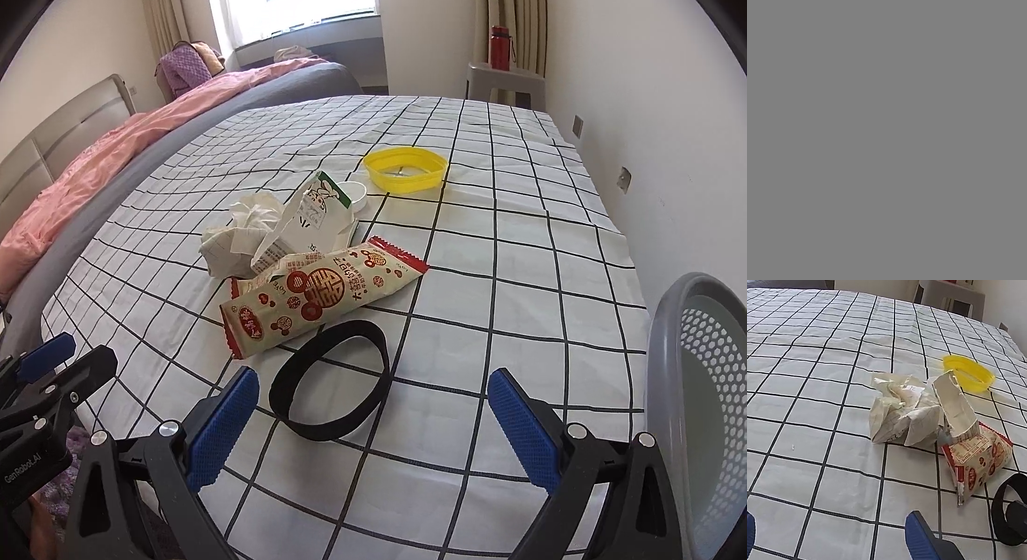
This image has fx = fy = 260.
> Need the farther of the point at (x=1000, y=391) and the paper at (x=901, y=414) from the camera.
point at (x=1000, y=391)
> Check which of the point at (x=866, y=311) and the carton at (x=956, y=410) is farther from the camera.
point at (x=866, y=311)
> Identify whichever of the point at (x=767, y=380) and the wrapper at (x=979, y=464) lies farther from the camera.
point at (x=767, y=380)
